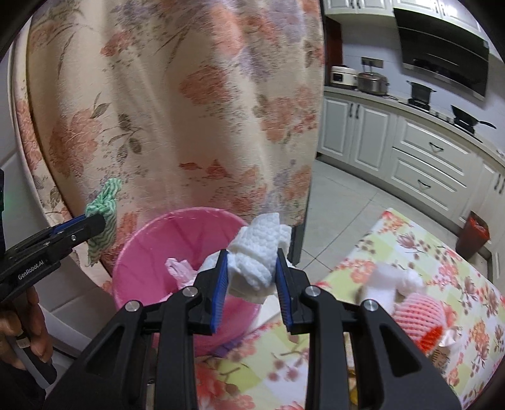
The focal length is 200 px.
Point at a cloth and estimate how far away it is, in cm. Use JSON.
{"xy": [253, 249], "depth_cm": 11.2}
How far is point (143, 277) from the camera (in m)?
0.307
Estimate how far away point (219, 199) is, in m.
0.394
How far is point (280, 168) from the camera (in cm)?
48.9
